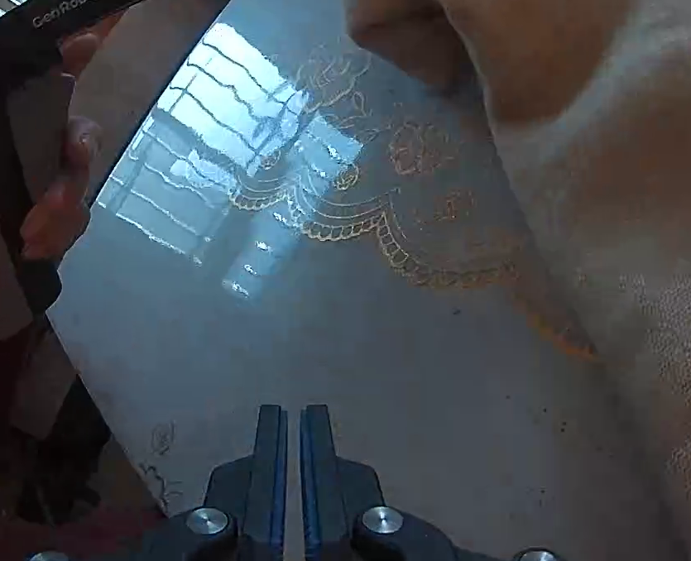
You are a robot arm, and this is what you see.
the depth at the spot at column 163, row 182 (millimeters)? 518mm or so.
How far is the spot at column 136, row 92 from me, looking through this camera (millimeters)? Depth: 1636mm.
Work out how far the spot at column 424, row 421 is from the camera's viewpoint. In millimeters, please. Close to 233mm.
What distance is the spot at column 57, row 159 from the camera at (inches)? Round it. Estimated at 7in.
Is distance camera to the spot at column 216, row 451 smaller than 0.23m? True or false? false
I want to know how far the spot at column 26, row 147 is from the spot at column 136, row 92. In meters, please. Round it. Around 1.70m.
